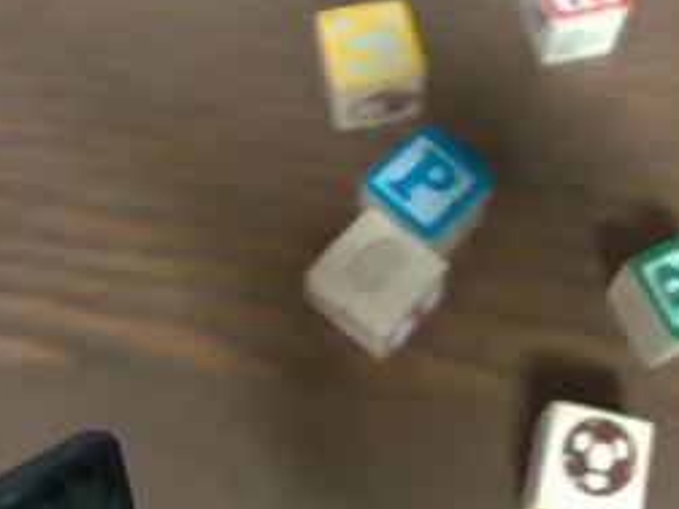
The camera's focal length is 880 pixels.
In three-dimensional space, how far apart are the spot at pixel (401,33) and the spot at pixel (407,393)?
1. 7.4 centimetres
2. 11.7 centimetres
2.
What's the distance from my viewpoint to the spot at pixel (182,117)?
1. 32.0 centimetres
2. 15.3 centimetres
1.
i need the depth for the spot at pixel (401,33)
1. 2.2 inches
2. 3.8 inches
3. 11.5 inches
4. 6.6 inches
3.
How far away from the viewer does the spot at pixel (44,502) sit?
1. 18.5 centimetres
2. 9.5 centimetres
2.
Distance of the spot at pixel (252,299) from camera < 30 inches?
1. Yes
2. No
1.
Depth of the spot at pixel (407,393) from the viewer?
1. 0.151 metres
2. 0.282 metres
2.
